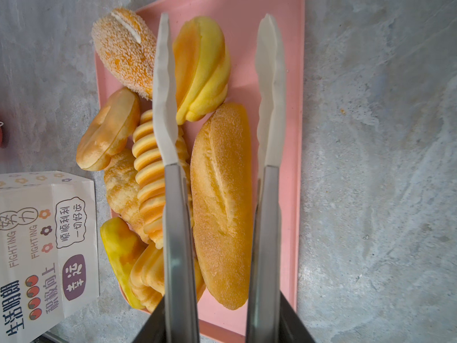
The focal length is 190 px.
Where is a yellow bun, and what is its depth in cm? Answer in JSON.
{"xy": [221, 150], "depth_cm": 16.6}
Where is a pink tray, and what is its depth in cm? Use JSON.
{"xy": [238, 16], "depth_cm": 19.2}
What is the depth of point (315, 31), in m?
0.170
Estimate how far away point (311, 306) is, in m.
0.204
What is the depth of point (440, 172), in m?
0.150
